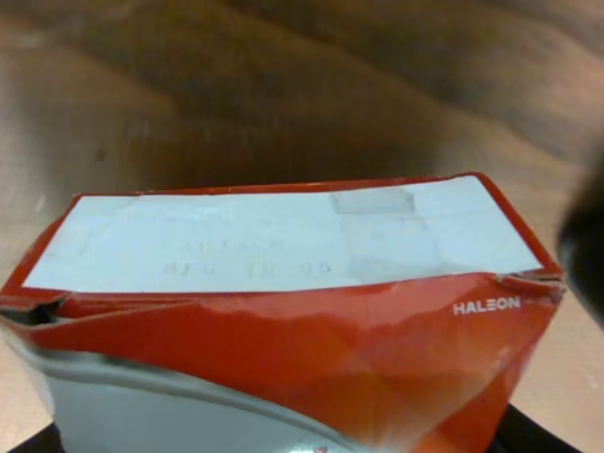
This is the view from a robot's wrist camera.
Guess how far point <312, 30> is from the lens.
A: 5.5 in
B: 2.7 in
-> B
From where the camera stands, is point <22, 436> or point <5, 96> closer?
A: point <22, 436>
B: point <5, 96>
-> B
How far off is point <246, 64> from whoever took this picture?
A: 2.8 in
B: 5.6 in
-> A
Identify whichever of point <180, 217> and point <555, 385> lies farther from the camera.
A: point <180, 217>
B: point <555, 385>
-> B
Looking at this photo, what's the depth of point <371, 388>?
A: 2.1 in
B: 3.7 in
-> A
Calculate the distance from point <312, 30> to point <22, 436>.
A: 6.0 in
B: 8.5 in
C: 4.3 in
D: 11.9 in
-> A
